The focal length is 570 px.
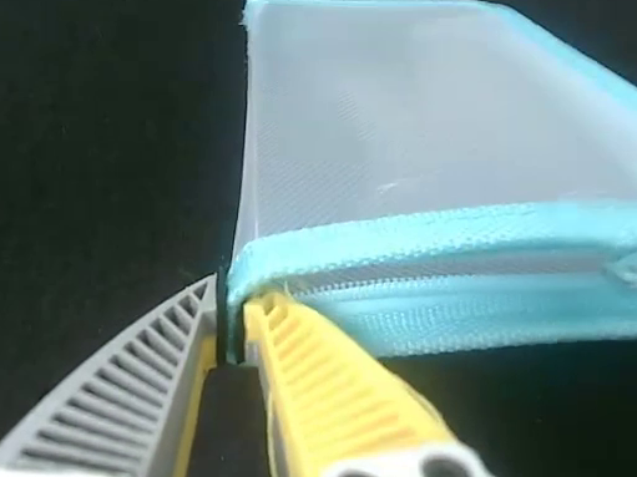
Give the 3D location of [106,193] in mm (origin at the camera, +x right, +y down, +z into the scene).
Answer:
(-95, -20, 250)

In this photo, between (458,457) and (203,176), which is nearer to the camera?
(458,457)

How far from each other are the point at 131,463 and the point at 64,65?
27.2cm

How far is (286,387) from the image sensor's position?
9.6cm

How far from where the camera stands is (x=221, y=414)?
0.656 feet

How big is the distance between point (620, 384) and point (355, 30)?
0.191m

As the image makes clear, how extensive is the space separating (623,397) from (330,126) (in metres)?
0.149

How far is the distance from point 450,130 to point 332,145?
50mm

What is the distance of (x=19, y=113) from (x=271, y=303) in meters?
0.221

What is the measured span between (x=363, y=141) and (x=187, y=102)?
4.01 inches

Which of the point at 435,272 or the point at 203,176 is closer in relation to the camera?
the point at 435,272

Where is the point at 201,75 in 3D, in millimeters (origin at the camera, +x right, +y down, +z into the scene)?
(-62, -86, 293)

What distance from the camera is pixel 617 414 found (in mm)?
209

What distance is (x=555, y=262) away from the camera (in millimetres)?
130

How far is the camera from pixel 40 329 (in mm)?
214

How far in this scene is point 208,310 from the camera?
0.113 metres

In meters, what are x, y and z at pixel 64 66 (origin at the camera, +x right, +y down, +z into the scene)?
(-0.136, -0.092, 0.294)

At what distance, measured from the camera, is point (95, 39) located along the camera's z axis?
307 mm

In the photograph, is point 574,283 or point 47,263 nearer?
point 574,283

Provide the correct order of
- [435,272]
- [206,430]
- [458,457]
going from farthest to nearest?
[206,430]
[435,272]
[458,457]

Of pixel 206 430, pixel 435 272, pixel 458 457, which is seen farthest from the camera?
pixel 206 430

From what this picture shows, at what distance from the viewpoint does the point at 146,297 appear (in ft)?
0.731

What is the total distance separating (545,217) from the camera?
12.6 cm
